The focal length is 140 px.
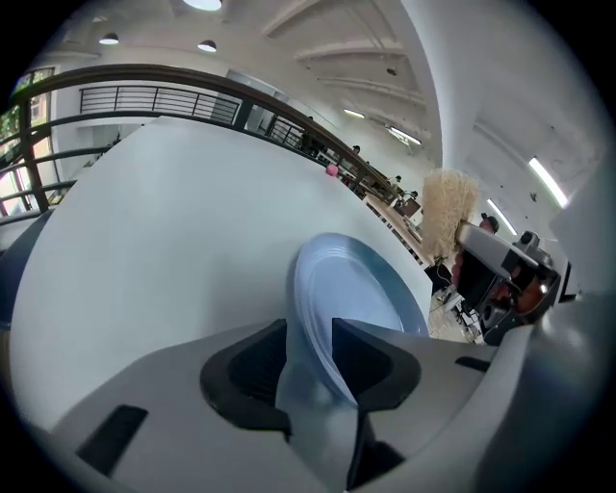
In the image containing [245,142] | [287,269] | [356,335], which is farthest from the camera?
[245,142]

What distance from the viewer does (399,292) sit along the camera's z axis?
261 mm

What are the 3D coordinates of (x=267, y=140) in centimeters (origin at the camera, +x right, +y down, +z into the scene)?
(-24.1, -65.9, 74.0)

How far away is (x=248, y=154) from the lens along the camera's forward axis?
406mm

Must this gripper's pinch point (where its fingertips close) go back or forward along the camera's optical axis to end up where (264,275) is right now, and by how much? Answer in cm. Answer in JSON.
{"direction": "forward", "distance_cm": 5.2}

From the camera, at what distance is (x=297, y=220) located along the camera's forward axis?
11.32 inches

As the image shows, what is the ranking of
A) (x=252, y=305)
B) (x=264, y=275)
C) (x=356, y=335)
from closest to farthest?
(x=356, y=335) → (x=252, y=305) → (x=264, y=275)

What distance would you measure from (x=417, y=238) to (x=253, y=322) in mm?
1732

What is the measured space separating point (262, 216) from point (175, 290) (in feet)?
0.552

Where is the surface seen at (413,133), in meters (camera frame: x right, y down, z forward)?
(3.443, -3.772, 3.337)

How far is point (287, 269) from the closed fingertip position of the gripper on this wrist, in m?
0.090

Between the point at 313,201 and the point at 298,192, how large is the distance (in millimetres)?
49

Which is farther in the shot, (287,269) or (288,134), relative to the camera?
(288,134)

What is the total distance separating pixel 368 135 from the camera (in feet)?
14.820

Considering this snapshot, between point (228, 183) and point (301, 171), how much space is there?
39.5cm

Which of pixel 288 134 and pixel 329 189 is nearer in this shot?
pixel 329 189

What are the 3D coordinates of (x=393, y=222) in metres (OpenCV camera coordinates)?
(0.853, -0.264, 1.310)

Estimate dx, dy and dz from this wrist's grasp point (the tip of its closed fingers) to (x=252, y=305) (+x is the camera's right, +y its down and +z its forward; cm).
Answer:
(-6.1, 0.1, 2.1)

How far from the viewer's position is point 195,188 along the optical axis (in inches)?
7.45

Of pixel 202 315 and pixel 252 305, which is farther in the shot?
pixel 252 305

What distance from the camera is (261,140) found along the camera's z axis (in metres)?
0.638

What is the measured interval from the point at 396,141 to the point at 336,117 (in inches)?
105.98

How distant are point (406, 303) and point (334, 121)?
7383mm

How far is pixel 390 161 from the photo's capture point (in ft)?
14.780

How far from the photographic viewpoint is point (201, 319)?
9.7 centimetres

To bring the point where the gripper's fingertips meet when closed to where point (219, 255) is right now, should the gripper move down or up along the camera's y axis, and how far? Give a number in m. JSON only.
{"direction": "up", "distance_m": 0.047}

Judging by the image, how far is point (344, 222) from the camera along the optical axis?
1.370 feet
